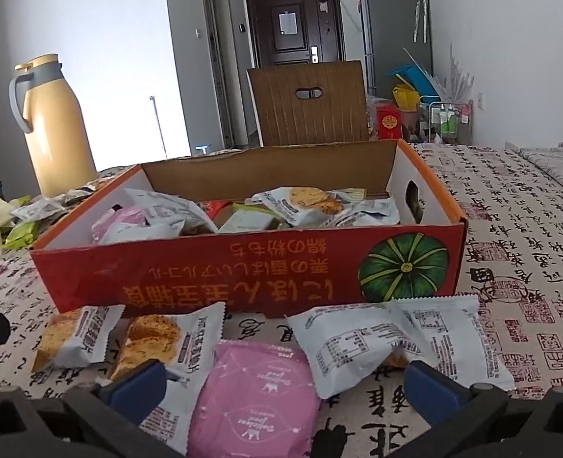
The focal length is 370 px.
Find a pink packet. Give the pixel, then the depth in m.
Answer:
(256, 401), 0.159 m

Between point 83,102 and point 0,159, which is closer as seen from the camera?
point 83,102

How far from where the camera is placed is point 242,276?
0.23 metres

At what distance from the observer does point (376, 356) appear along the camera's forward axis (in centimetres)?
16.6

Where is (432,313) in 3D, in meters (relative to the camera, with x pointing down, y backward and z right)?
(0.050, -0.205, 0.092)

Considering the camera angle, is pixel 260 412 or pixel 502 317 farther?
pixel 502 317

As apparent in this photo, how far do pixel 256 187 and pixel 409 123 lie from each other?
1785 mm

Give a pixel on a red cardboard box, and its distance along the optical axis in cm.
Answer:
[246,273], 22.6 cm

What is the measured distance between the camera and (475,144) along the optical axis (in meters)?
1.74

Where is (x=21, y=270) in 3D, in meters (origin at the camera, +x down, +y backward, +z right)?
(0.040, -0.373, -0.327)

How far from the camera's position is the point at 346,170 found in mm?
413

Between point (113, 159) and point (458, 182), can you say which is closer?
point (458, 182)

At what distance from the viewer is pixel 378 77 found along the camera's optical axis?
107.62 inches

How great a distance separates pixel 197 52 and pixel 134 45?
60.7 centimetres

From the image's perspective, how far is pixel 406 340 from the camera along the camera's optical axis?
0.17 metres

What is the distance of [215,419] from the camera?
0.494 ft

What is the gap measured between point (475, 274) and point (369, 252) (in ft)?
0.39

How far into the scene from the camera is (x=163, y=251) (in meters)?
0.22

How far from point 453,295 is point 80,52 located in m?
3.34
